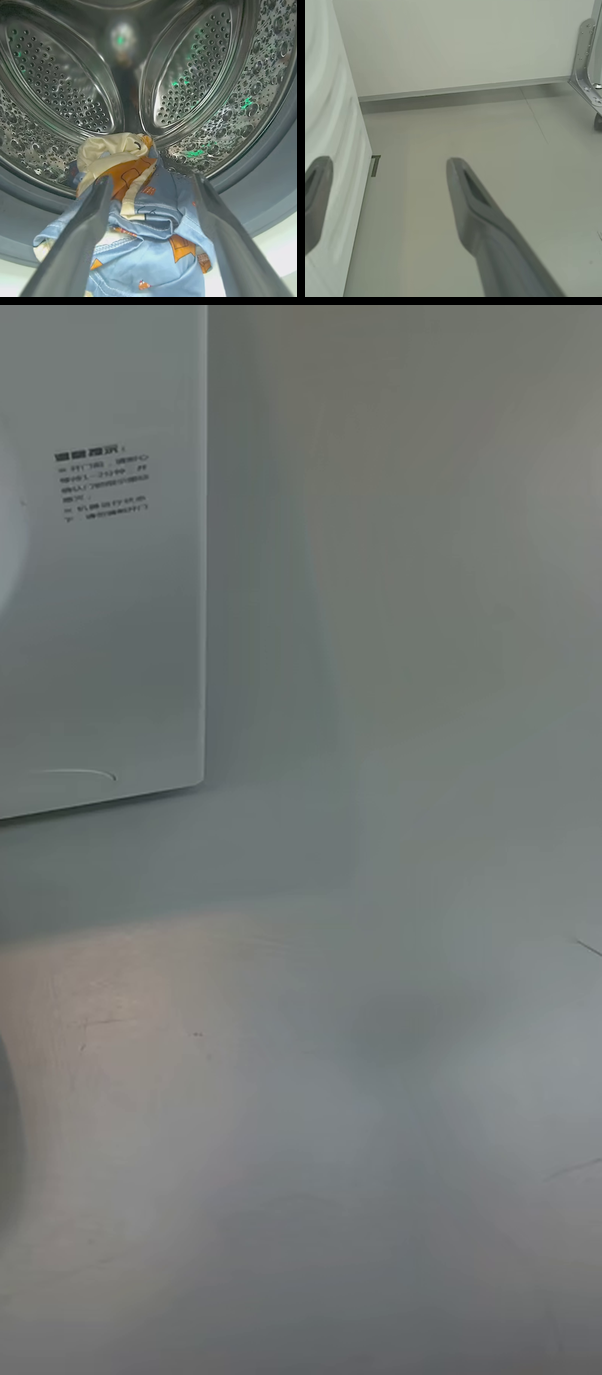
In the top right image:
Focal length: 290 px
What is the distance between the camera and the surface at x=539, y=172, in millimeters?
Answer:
~697 millimeters
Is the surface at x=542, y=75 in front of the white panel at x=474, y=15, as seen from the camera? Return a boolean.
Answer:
false
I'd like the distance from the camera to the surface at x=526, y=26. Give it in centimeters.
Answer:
~75.6 centimeters
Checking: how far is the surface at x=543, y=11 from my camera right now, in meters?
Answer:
~0.738 meters
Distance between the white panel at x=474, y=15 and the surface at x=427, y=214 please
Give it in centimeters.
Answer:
~47.6 centimeters
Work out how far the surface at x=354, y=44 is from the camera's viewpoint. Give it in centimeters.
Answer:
~71.1 centimeters
